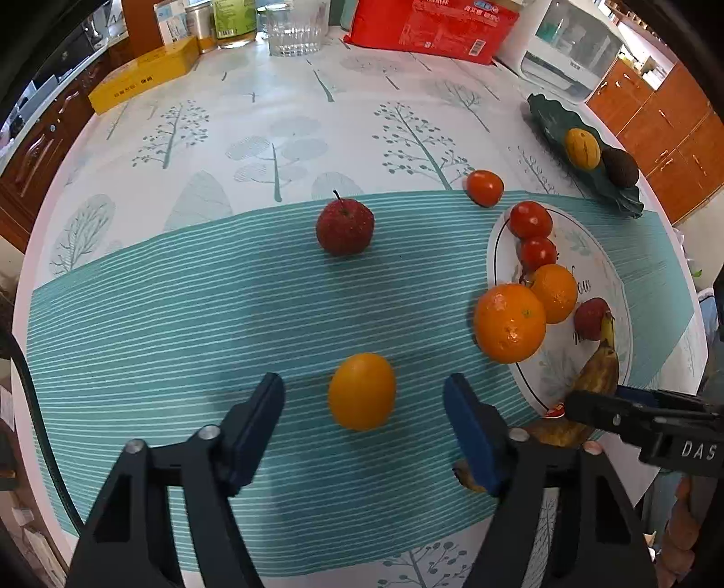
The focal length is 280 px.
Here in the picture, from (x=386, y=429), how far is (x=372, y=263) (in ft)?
0.314

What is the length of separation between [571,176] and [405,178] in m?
0.243

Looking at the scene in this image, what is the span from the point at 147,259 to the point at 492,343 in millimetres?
223

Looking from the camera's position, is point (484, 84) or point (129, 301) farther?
point (484, 84)

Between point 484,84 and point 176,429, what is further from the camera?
point 484,84

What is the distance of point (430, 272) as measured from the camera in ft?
0.555

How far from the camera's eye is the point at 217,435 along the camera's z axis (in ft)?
0.227

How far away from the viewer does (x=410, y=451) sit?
0.442 ft

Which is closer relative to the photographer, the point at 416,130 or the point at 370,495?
the point at 370,495

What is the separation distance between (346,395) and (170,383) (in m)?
0.103

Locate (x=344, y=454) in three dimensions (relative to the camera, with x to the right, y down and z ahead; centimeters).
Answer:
(-0.8, 7.7, 13.0)

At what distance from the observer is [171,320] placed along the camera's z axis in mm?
139

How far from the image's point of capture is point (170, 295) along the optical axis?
143mm

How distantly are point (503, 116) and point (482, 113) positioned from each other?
43 millimetres

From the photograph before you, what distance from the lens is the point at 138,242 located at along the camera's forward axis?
15.1cm

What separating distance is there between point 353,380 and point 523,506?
8.6 cm

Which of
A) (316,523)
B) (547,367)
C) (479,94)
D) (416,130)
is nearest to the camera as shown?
(316,523)

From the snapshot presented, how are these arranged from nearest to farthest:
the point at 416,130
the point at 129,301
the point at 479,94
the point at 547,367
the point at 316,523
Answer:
the point at 316,523 < the point at 129,301 < the point at 547,367 < the point at 416,130 < the point at 479,94

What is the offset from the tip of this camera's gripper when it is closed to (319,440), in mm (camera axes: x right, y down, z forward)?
(-21, 35, 1)

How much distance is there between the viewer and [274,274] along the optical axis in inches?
6.14

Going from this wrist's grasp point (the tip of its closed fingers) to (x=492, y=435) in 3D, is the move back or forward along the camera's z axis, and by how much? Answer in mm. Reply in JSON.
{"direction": "back", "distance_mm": 58}

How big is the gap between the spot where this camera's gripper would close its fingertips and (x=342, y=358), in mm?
20

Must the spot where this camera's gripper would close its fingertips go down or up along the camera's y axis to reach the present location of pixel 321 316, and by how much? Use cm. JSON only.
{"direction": "up", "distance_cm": 2.9}

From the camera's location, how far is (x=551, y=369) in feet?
0.523

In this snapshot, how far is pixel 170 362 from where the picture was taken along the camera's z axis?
0.432ft

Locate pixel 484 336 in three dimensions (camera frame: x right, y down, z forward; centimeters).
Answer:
(6.6, 1.6, 13.7)

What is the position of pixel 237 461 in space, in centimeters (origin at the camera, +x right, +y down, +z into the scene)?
(-3.5, 4.4, 6.4)
